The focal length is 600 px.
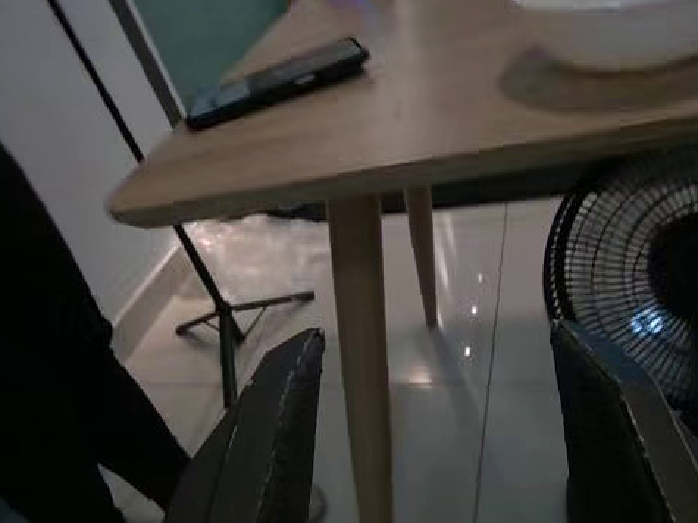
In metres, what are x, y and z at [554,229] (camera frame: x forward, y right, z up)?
(0.611, 0.215, 0.033)

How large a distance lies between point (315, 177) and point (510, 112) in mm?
142

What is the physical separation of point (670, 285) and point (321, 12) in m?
0.538

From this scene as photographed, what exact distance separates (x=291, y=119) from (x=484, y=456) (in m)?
0.709

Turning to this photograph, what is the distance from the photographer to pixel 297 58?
60.7 centimetres

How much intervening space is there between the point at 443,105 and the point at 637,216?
27.2 centimetres

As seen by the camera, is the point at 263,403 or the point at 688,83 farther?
the point at 688,83

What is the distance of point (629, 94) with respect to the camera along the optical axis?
14.25 inches

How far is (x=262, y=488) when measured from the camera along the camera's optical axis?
0.071 metres

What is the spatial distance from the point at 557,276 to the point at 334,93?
0.969 feet

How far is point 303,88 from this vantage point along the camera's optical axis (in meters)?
0.565

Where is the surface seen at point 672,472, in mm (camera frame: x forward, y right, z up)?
(69, 39, -25)

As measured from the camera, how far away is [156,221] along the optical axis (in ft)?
1.627

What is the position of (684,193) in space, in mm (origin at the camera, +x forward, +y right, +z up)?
(565, 328, 67)

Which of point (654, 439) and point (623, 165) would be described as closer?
point (654, 439)

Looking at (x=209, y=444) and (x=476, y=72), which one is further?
(x=476, y=72)

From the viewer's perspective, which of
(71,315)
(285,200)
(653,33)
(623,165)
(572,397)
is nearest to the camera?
(572,397)

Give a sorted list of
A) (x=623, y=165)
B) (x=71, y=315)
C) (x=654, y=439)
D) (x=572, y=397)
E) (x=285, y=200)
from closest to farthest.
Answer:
(x=654, y=439), (x=572, y=397), (x=285, y=200), (x=623, y=165), (x=71, y=315)

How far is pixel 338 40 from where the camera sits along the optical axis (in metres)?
0.611

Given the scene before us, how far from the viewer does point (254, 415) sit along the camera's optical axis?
0.083 meters

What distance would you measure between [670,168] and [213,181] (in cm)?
42.0

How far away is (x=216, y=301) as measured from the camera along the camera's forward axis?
1.378 m

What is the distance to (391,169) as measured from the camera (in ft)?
1.329
